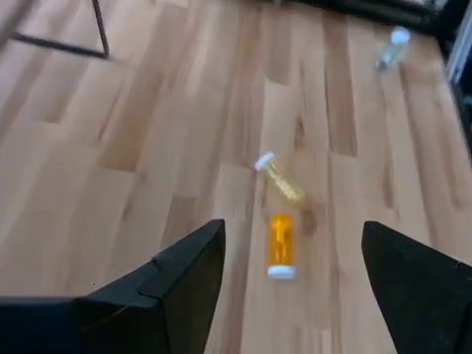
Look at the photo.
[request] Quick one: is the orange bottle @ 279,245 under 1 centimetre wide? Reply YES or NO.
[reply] NO
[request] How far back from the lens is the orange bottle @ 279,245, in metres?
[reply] roughly 0.330 metres
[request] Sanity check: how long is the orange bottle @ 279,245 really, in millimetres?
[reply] roughly 65 millimetres
